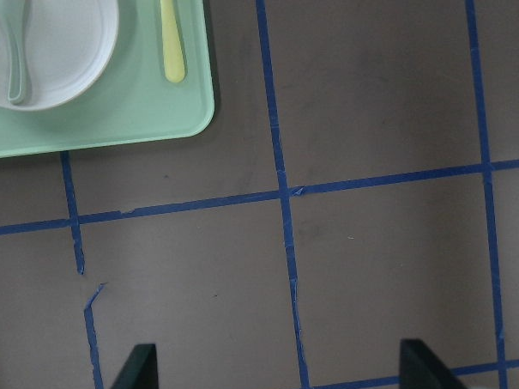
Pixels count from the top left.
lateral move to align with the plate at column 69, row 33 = Left by 21.2 centimeters
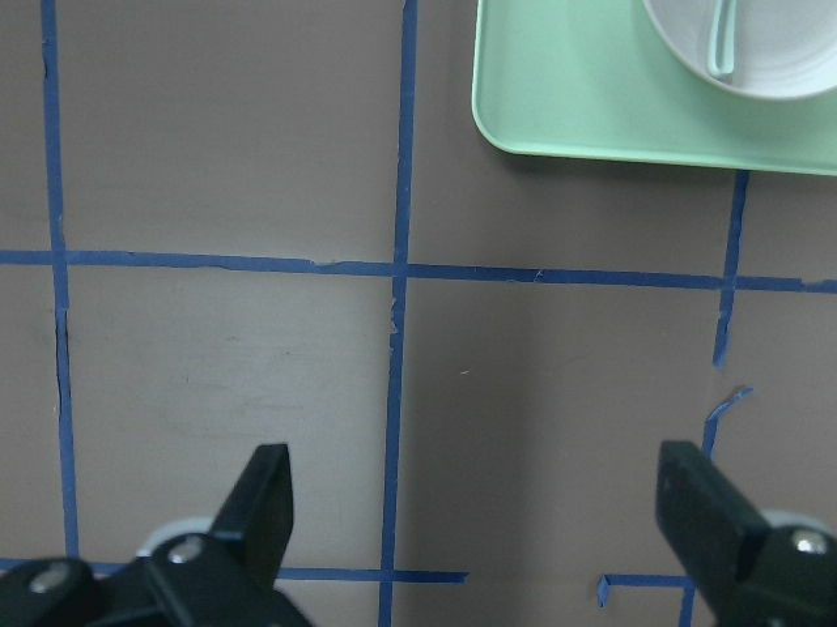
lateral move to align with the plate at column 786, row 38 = Right by 22.8 centimeters
